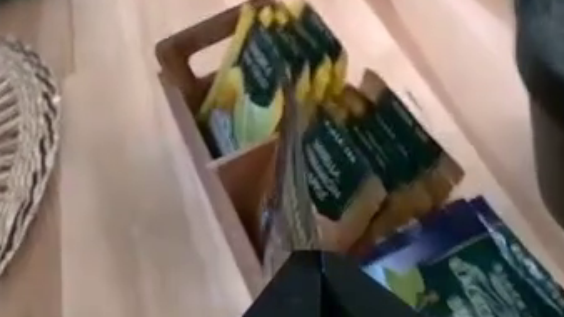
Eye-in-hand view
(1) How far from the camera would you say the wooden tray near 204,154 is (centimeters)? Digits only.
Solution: 25.1
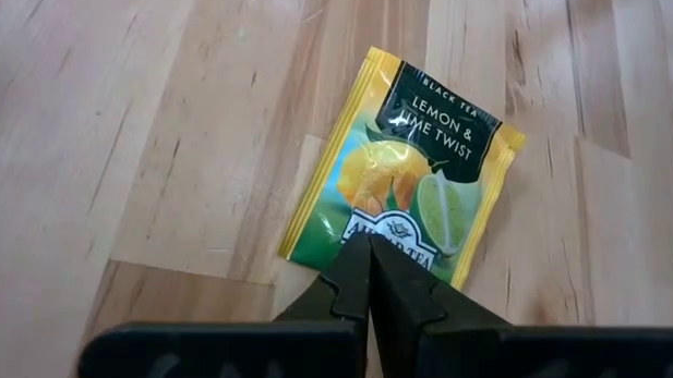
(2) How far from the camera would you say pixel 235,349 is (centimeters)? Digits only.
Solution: 3.4
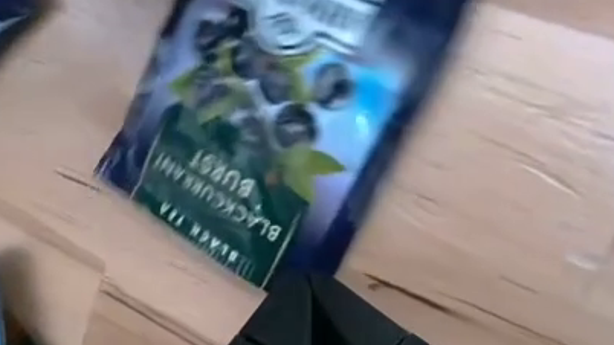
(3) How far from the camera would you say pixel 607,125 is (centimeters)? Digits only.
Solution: 8.5
